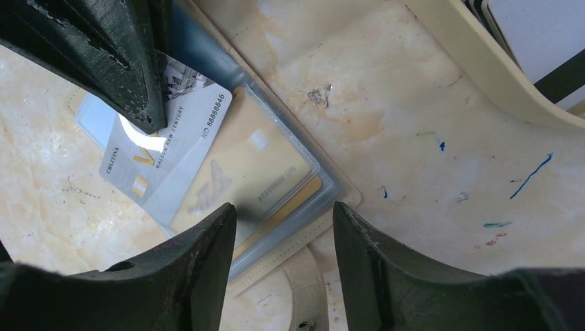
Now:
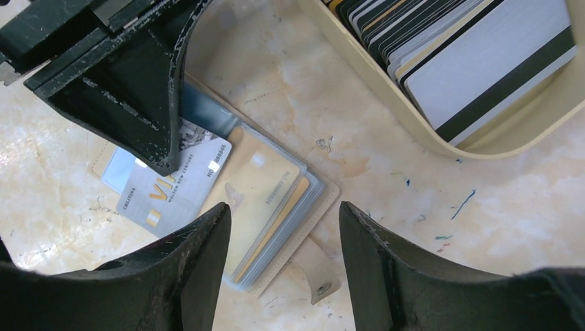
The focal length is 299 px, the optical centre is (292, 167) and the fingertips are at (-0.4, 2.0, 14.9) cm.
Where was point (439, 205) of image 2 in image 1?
[492, 178]
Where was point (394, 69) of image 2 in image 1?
out of view
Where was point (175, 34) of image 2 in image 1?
out of view
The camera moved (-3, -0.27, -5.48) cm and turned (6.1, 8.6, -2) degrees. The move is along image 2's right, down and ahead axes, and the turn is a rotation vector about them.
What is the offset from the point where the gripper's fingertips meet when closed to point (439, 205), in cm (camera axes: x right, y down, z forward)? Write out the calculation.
Match in image 1: (492, 178)
Lens distortion: small
Corrected for the turn = (492, 178) rotated by (-6.1, -8.6, 2) degrees = (433, 214)
Disparity in y = 214 - 205 = 9 px, too small to triangulate
Depth ≈ 19.9 cm
Right of the camera = (x - centre x) · depth / focal length = (439 - 292) · 19.9 / 299 = 9.8 cm
Down from the camera = (y - centre y) · depth / focal length = (205 - 167) · 19.9 / 299 = 2.5 cm
From the fingertips = (right, down, depth) - fingertips = (9.8, 2.5, 19.9) - (-0.4, 2.0, 14.9) = (10.2, 0.5, 5.0) cm
Between the fingers? no
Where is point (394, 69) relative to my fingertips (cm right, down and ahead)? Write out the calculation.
Match in image 1: out of view, so can't triangulate
Depth ≈ 16.6 cm
Right of the camera = (x - centre x) · depth / focal length = (394 - 292) · 16.6 / 299 = 5.7 cm
Down from the camera = (y - centre y) · depth / focal length = (69 - 167) · 16.6 / 299 = -5.4 cm
From the fingertips = (right, down, depth) - fingertips = (5.7, -5.4, 16.6) - (-0.4, 2.0, 14.9) = (6.1, -7.4, 1.7) cm
Between the fingers? no
